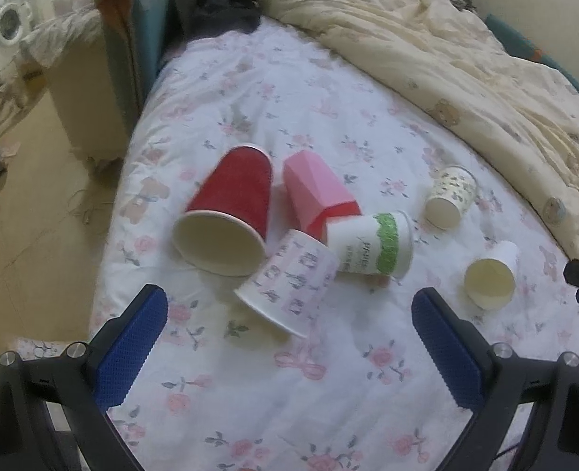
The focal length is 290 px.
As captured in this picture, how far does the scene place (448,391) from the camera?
0.241 meters

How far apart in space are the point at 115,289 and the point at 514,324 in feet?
1.561

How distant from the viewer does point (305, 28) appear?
659 mm

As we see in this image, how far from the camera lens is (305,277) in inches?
8.64

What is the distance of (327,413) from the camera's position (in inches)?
8.74

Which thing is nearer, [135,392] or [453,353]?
[453,353]

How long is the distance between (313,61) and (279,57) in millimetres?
81

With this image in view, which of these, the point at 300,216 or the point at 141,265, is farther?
the point at 300,216

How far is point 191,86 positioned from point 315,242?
1.172ft

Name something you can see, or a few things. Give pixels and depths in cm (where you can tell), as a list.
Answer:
- white front-loading washing machine (8, 20)
- pink faceted plastic cup (318, 191): 28.4 cm
- large red ribbed paper cup (226, 215): 22.3 cm

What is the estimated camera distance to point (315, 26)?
620 mm

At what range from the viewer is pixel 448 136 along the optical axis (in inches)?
18.65

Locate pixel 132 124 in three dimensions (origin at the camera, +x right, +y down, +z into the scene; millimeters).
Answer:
(-296, -202, 457)

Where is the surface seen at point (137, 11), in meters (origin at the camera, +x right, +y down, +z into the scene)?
(-0.232, -0.327, 0.288)

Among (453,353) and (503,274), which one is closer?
(453,353)

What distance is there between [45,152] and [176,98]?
105.3 centimetres

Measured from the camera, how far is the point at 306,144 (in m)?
0.402

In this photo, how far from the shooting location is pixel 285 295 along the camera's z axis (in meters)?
0.213
